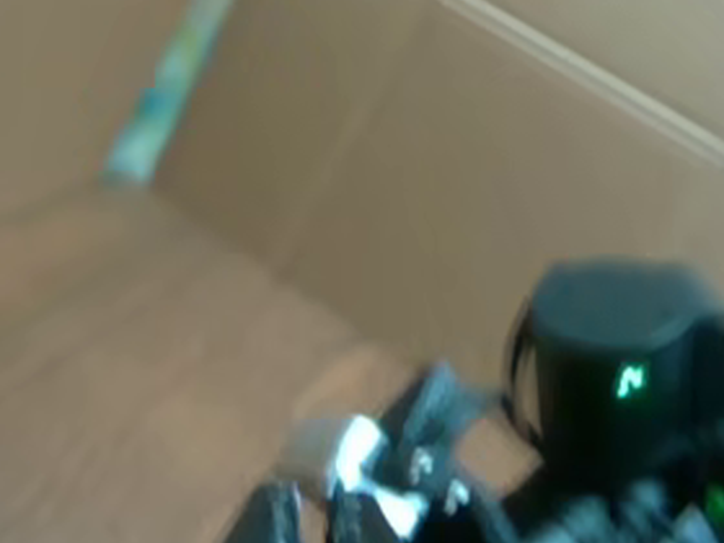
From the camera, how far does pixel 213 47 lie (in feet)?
3.44

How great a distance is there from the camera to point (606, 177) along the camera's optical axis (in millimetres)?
969

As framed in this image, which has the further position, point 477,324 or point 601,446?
point 477,324

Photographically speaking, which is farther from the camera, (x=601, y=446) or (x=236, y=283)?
(x=236, y=283)

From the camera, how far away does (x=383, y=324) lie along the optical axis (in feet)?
3.58

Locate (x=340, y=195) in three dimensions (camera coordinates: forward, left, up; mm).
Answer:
(1057, 28, 97)

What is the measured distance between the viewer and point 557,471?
12.91 inches

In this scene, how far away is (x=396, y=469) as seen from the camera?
0.896 feet

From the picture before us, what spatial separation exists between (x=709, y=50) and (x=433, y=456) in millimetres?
773

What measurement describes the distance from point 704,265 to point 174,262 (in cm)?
61.6

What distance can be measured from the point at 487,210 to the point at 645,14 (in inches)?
11.00

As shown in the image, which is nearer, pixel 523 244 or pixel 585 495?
pixel 585 495

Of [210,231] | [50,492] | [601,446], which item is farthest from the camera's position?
[210,231]

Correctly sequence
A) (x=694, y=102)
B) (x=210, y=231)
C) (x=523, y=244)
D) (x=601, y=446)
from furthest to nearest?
1. (x=210, y=231)
2. (x=523, y=244)
3. (x=694, y=102)
4. (x=601, y=446)

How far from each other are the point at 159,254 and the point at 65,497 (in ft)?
1.34

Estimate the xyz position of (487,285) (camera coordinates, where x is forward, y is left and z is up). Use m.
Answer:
(1.041, -0.152, -0.017)

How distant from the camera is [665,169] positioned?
950 millimetres

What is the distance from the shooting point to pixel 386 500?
0.27 m

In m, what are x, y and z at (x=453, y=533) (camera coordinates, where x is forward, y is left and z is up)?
(0.288, -0.030, -0.087)

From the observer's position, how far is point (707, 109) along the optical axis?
3.026 feet

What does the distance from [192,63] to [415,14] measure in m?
0.30

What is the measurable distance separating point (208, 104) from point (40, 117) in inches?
10.93

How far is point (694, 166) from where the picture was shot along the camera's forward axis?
3.095 ft
